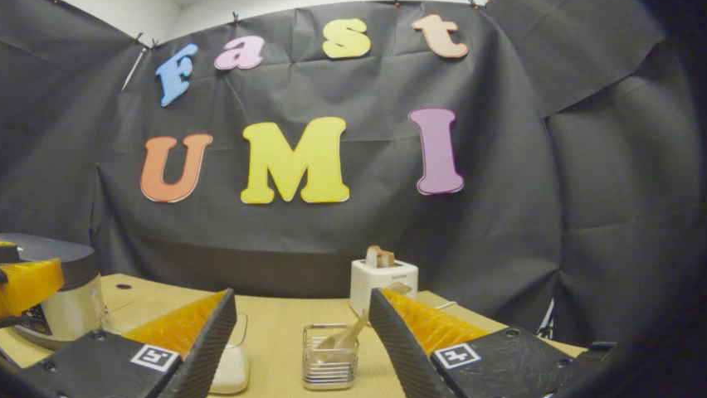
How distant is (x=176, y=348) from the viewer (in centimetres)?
7.4

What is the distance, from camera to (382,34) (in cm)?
94.5

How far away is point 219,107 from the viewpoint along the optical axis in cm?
94.0

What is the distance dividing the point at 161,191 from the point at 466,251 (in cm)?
113.6

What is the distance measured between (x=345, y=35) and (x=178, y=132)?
849 mm

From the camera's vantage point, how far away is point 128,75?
39.25 inches

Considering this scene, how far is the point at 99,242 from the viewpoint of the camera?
2.724 feet

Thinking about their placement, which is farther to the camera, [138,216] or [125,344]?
[138,216]

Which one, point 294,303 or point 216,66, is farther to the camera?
point 216,66

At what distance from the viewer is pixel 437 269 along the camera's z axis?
2.687ft

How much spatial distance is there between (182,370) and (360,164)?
816 mm

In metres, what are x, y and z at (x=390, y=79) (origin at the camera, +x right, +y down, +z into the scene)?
(0.152, -0.484, 0.898)

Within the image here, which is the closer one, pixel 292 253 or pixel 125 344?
pixel 125 344

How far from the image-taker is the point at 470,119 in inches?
33.20

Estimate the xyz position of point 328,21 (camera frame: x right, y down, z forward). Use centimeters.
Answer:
(-6.5, -90.4, 98.5)

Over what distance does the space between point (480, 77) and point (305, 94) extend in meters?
0.666

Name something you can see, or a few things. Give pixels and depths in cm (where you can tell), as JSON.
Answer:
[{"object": "cooker", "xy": [72, 294]}, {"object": "wire chopstick holder", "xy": [329, 365]}, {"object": "white toaster", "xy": [382, 282], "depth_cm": 58.1}, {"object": "wooden spoon", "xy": [351, 333], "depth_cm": 33.2}]

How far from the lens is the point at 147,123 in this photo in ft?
3.165
